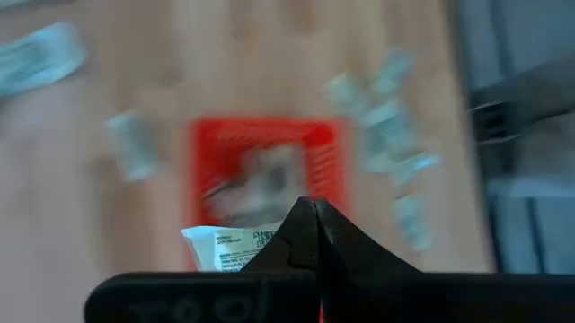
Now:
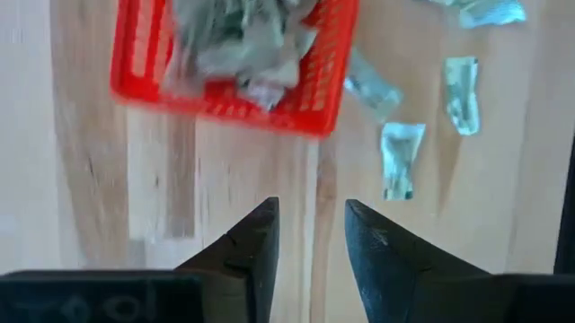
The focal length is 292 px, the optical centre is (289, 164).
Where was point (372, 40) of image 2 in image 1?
[346, 206]
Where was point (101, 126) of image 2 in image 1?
out of view
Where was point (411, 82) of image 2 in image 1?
[378, 226]
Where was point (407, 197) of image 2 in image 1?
hidden
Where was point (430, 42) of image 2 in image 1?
[384, 194]
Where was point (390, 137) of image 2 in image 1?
hidden
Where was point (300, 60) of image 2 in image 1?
hidden
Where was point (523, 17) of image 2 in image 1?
[435, 162]
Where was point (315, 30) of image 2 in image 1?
hidden
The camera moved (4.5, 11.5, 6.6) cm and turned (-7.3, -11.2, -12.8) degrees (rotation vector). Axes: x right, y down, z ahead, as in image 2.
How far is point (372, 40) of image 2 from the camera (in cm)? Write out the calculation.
In image 1: (346, 206)
Lens distortion: small
Corrected for the turn = (346, 206) rotated by (7.3, 11.2, 12.8) degrees = (400, 189)
Shift in y = 189 - 40 = 149 px
Pixels from centre = 189 - 164 = 25 px
Depth = (focal length * move down - pixels from centre * move ahead) / shift = (292 * 11.5 - 25 * 6.6) / 149 = (3358 - 165) / 149 = 3193 / 149 = 21.4 cm
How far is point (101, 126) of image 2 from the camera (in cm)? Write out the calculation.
In image 1: out of view, so can't triangulate
Depth by eye: about 19.1 cm
